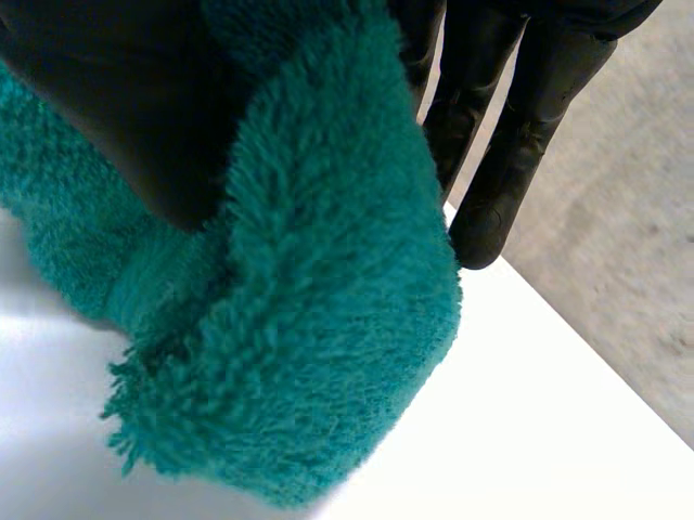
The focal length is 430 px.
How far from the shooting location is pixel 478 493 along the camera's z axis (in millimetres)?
186

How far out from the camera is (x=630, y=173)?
1.727 ft

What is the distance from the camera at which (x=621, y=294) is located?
1.718 feet

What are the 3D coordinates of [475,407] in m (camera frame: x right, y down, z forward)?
(0.074, 0.085, 0.238)

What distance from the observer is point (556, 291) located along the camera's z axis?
57.2cm

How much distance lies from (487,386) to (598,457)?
0.103 metres

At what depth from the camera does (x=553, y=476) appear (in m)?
0.235

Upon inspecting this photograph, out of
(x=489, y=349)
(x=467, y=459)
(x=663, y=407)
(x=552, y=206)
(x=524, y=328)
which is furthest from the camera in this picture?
(x=552, y=206)

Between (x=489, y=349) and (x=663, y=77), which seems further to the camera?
(x=663, y=77)

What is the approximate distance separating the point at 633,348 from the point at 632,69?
34.7 centimetres

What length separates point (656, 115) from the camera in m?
0.513

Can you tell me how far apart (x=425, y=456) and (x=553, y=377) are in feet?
0.731

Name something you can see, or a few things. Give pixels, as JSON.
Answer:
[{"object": "cloth", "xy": [325, 325]}]

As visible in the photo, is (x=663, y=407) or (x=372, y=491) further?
(x=663, y=407)

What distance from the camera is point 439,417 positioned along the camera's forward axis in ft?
0.691

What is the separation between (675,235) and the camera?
494mm

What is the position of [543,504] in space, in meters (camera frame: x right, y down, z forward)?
(0.099, 0.123, 0.210)

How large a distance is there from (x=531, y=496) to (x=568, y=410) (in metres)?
0.138
